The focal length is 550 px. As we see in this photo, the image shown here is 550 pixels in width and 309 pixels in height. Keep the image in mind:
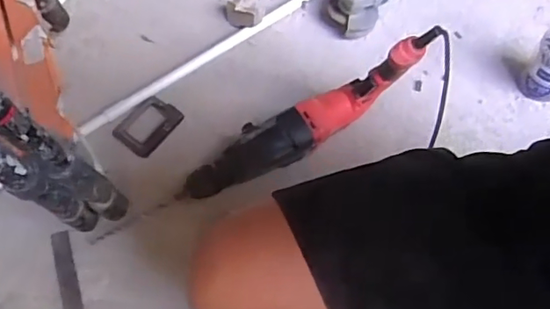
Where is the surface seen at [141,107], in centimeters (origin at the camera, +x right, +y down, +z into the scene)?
(-23.2, -8.1, 95.6)

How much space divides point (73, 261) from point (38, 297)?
0.231 ft

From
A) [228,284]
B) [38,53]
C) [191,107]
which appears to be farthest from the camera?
[191,107]

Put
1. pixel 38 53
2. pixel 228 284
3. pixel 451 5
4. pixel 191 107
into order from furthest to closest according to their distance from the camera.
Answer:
pixel 451 5
pixel 191 107
pixel 38 53
pixel 228 284

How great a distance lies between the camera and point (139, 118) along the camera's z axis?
0.94 metres

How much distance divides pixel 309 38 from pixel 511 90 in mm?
366

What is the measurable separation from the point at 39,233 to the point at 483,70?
81.2 cm

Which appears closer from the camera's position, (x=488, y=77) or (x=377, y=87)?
(x=377, y=87)

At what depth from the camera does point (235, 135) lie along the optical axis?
3.079 feet

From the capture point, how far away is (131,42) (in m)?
1.04

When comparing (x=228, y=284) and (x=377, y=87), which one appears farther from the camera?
(x=377, y=87)

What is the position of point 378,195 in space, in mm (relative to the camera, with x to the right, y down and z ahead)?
(97, 39, 523)

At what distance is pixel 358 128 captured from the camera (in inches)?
37.09

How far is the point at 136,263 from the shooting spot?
0.82 metres

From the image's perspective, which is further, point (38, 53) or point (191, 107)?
point (191, 107)

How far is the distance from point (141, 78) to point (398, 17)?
1.608ft

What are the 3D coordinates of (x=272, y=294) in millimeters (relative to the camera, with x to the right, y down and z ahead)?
(-2, 122, 478)

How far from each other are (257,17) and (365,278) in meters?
0.67

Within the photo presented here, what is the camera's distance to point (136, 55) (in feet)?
3.40

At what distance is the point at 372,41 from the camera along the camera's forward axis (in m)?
1.02

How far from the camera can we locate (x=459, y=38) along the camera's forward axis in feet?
3.42

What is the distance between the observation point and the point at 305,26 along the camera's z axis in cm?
103.6

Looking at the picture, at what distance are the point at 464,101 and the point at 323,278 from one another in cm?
61.4
